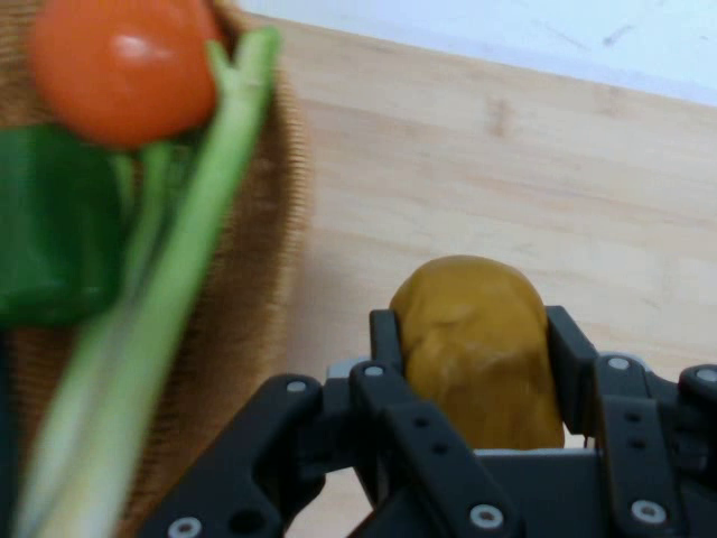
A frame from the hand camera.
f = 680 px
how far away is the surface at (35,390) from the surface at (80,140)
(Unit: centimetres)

12.4 cm

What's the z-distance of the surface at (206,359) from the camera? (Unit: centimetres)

35.4 cm

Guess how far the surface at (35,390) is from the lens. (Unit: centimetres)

33.4 cm

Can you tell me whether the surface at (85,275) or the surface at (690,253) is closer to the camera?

the surface at (85,275)

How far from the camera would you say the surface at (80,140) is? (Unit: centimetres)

30.8 cm

